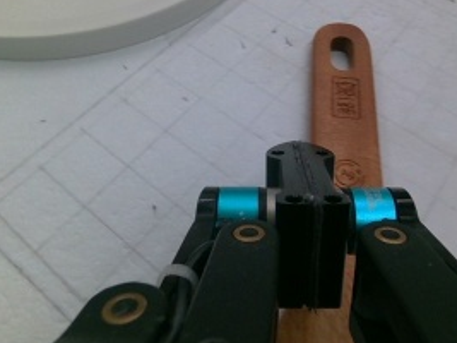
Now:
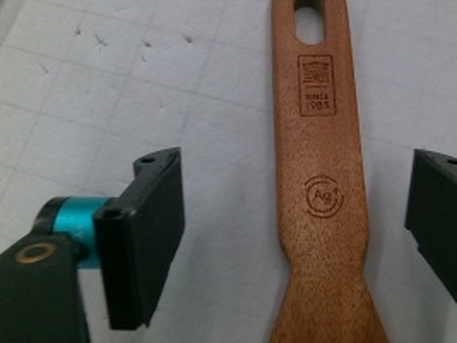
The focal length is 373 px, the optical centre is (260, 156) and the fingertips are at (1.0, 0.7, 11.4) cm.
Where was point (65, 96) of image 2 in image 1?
[252, 66]
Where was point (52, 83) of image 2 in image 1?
[245, 55]
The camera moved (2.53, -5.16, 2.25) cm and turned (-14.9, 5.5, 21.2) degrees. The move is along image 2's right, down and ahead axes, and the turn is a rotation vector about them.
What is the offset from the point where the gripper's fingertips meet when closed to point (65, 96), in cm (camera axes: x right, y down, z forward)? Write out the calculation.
In image 1: (252, 66)
Lens distortion: small
Corrected for the turn = (252, 66) rotated by (14.9, -5.5, -21.2) degrees = (159, -28)
Shift in y = -28 − 96 = -124 px
Pixels from centre = -28 − 156 = -184 px
Depth = (focal length × move down − pixels from centre × move ahead) / shift = (373 × (-5.16) − (-184) × 2.25) / (-124) = (-1924.68 − (-414)) / (-124) = -1510.68 / (-124) = 12.2 cm
Right of the camera = (x − centre x) × depth / focal length = (65 − 260) × 12.2 / 373 = -6.4 cm
Down from the camera = (y − centre y) × depth / focal length = (96 − 156) × 12.2 / 373 = -2.0 cm
From the fingertips = (right, down, depth) − fingertips = (-6.4, -2.0, 12.2) − (1.0, 0.7, 11.4) = (-7.4, -2.7, 0.8) cm
Between the fingers? no
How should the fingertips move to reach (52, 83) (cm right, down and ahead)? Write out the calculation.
In image 1: (245, 55)
Lens distortion: small
Corrected for the turn = (245, 55) rotated by (14.9, -5.5, -21.2) degrees = (146, -38)
Shift in y = -38 − 83 = -121 px
Pixels from centre = -38 − 156 = -194 px
Depth = (focal length × move down − pixels from centre × move ahead) / shift = (373 × (-5.16) − (-194) × 2.25) / (-121) = (-1924.68 − (-436.5)) / (-121) = -1488.18 / (-121) = 12.3 cm
Right of the camera = (x − centre x) × depth / focal length = (52 − 260) × 12.3 / 373 = -6.9 cm
Down from the camera = (y − centre y) × depth / focal length = (83 − 156) × 12.3 / 373 = -2.4 cm
From the fingertips = (right, down, depth) − fingertips = (-6.9, -2.4, 12.3) − (1.0, 0.7, 11.4) = (-7.9, -3.1, 0.9) cm
Between the fingers? no
